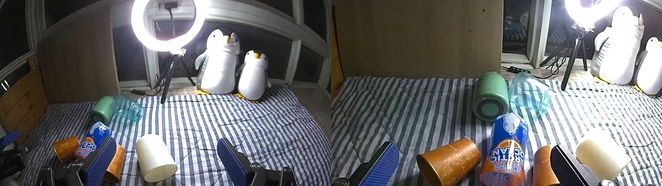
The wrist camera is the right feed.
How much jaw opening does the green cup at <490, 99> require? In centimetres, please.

7.5

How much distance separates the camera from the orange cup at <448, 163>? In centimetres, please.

24.5

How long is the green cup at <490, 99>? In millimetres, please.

118

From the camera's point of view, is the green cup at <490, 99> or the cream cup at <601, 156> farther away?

green cup

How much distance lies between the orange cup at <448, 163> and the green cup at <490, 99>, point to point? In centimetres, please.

16.5

